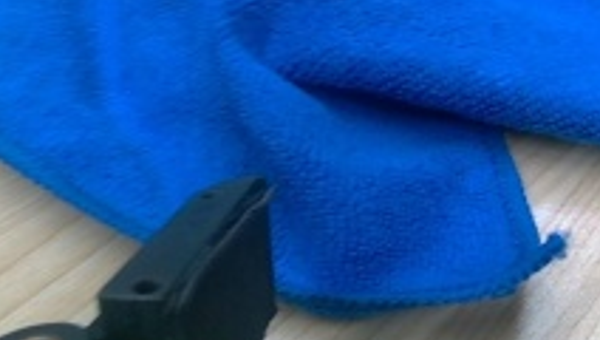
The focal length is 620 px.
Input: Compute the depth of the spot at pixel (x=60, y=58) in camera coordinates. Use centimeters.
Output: roughly 18.8 cm
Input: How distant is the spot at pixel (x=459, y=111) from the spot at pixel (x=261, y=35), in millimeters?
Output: roughly 51 mm
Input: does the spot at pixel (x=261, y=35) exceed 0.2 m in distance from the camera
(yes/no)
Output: no
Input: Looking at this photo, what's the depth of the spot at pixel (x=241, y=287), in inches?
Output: roughly 3.4 in
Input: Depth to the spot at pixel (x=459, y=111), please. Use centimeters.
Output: roughly 14.6 cm
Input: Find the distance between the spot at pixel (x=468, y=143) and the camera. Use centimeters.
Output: roughly 14.6 cm
